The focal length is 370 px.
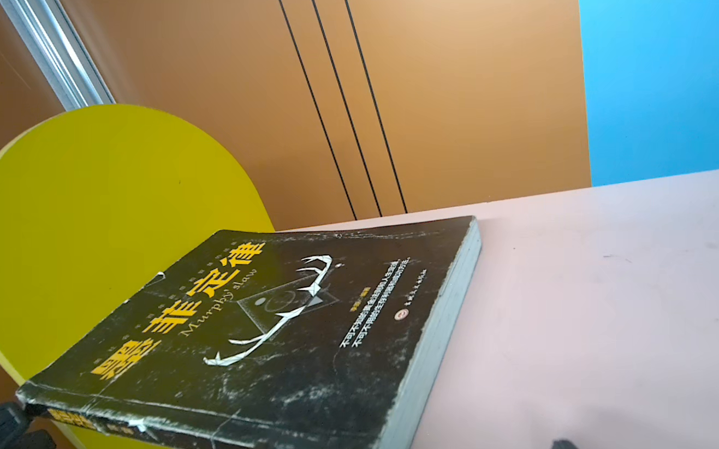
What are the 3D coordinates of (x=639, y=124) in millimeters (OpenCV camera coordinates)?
(248, -84, 300)

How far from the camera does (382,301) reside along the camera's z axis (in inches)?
6.15

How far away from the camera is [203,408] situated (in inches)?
5.38

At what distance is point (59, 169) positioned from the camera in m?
0.24

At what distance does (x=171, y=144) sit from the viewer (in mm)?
296

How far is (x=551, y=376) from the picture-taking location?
0.12 m

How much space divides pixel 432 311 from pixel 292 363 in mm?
56

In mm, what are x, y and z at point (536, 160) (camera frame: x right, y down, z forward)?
(178, -60, 350)

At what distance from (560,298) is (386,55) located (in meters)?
0.30

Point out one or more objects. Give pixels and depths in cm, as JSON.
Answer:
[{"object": "black book", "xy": [268, 330], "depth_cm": 16.8}]

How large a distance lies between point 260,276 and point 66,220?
0.372 ft

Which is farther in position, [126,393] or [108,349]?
[108,349]

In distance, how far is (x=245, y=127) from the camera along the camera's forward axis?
49.6 cm

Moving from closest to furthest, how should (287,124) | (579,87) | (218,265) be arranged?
(218,265), (579,87), (287,124)

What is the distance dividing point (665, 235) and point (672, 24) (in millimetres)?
218

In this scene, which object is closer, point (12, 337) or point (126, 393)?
point (126, 393)

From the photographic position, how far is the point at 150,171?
0.28m

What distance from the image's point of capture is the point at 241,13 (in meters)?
0.43
